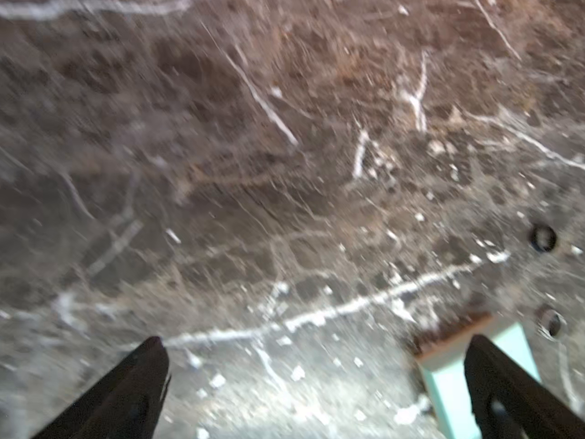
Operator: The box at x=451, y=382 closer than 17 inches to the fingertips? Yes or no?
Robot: yes
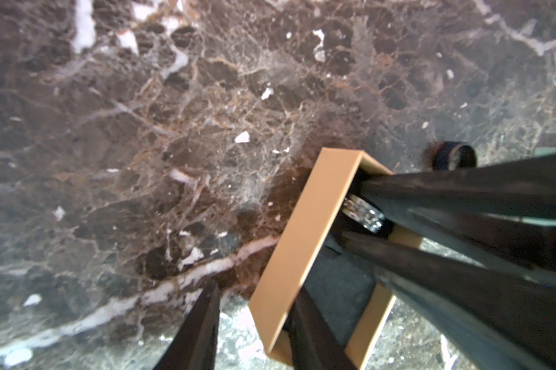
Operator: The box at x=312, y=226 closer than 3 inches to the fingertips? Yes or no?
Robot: yes
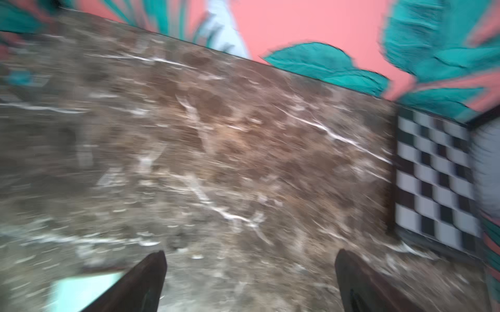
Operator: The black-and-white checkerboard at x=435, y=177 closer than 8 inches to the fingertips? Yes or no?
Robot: no
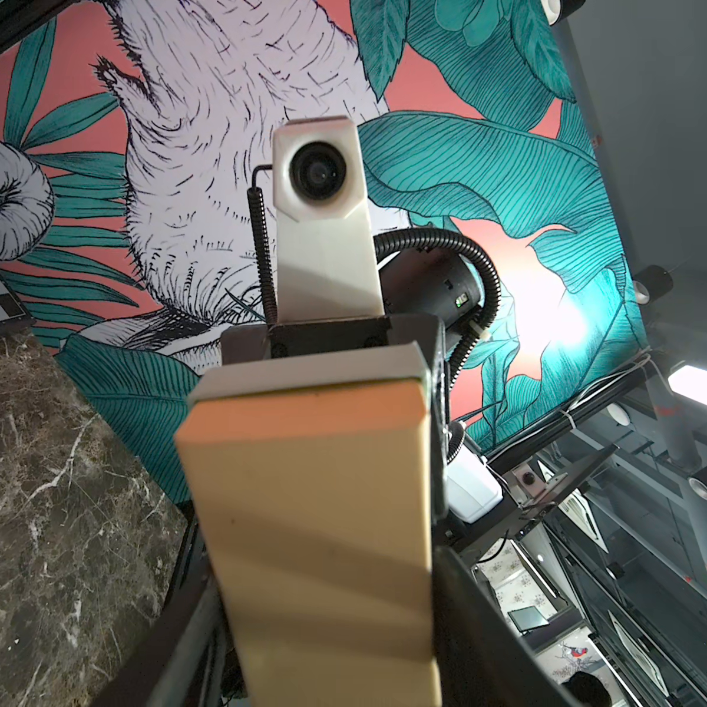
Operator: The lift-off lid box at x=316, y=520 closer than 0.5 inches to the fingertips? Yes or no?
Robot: no
